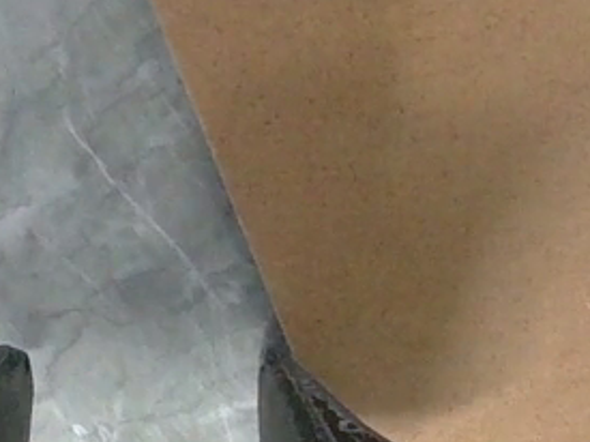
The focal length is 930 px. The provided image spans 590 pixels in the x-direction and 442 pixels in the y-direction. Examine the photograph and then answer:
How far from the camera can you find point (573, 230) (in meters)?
0.138

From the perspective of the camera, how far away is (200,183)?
0.455 feet

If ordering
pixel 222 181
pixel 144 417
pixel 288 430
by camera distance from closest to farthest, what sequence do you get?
pixel 288 430 → pixel 222 181 → pixel 144 417

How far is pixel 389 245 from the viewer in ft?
0.463

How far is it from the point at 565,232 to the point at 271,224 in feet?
0.139

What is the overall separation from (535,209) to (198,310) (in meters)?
0.053

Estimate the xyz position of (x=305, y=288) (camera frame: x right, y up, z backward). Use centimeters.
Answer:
(0.1, -1.1, -14.5)

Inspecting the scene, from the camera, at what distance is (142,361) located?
154mm

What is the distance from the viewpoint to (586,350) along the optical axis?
14.7cm

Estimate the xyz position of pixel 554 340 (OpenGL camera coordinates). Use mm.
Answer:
(39, -18, -146)

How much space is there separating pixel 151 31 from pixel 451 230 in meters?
0.052

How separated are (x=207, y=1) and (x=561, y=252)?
6.2cm

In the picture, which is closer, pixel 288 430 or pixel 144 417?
pixel 288 430

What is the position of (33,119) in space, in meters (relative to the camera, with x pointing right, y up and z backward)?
(-0.039, 0.015, -0.136)

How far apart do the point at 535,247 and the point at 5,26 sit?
83 millimetres

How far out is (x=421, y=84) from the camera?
0.428 ft

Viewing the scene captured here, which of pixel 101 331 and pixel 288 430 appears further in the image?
pixel 101 331

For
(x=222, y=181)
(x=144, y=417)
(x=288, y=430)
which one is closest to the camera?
(x=288, y=430)

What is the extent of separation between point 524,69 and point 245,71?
0.037 metres

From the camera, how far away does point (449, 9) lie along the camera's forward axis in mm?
126

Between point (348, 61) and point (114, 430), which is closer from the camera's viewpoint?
point (348, 61)

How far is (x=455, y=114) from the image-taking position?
132 mm

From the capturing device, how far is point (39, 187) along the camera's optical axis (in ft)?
0.461
